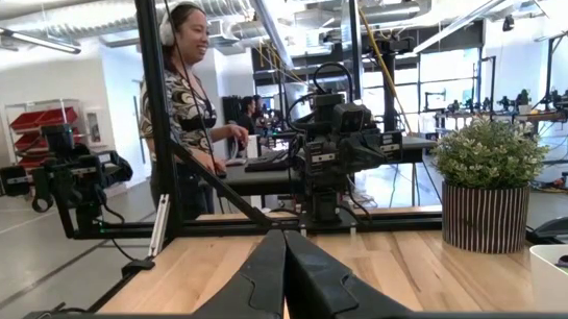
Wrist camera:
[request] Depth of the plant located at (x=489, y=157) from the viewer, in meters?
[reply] 0.551
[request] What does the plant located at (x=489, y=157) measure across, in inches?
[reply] 4.6
